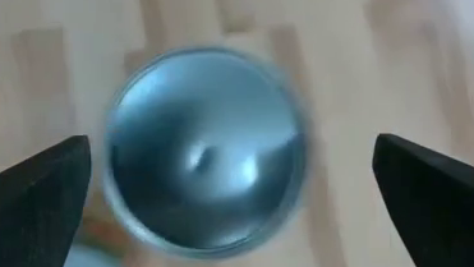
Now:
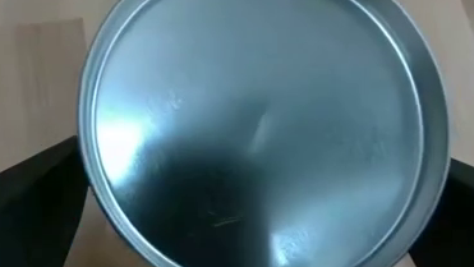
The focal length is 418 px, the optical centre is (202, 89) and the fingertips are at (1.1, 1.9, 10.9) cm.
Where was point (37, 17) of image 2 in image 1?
[26, 25]
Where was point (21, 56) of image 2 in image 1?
[14, 59]
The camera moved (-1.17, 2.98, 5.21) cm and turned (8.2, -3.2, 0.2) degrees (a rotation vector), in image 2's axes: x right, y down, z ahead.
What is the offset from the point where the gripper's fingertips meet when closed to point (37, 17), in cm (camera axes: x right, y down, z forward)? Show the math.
Match in image 1: (26, 25)
Lens distortion: small
With the camera's turn undone = (26, 25) rotated by (-8.2, 3.2, -0.2) degrees = (55, 87)
Disparity in y = 87 - 17 = 70 px
Pixels from centre = 87 - 89 = -2 px
Depth = (focal length * move down - pixels from centre * move ahead) / disparity = (418 * 2.98 - (-2) * 5.21) / 70 = (1245.64 - (-10.42)) / 70 = 1256.06 / 70 = 17.9 cm
Right of the camera = (x - centre x) * depth / focal length = (37 - 202) * 17.9 / 418 = -7.1 cm
Down from the camera = (y - centre y) * depth / focal length = (17 - 89) * 17.9 / 418 = -3.1 cm
Offset = (right, down, depth) - fingertips = (-7.1, -3.1, 17.9) - (1.1, 1.9, 10.9) = (-8.2, -5.0, 7.0) cm
Between the fingers? no
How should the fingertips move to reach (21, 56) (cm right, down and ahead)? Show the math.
Match in image 1: (14, 59)
Lens distortion: small
With the camera's turn undone = (14, 59) rotated by (-8.2, 3.2, -0.2) degrees = (41, 120)
Disparity in y = 120 - 56 = 64 px
Pixels from centre = 120 - 89 = 31 px
Depth = (focal length * move down - pixels from centre * move ahead) / disparity = (418 * 2.98 - 31 * 5.21) / 64 = (1245.64 - 161.51) / 64 = 1084.13 / 64 = 16.9 cm
Right of the camera = (x - centre x) * depth / focal length = (21 - 202) * 16.9 / 418 = -7.3 cm
Down from the camera = (y - centre y) * depth / focal length = (56 - 89) * 16.9 / 418 = -1.3 cm
Offset = (right, down, depth) - fingertips = (-7.3, -1.3, 16.9) - (1.1, 1.9, 10.9) = (-8.4, -3.2, 6.0) cm
Between the fingers? no
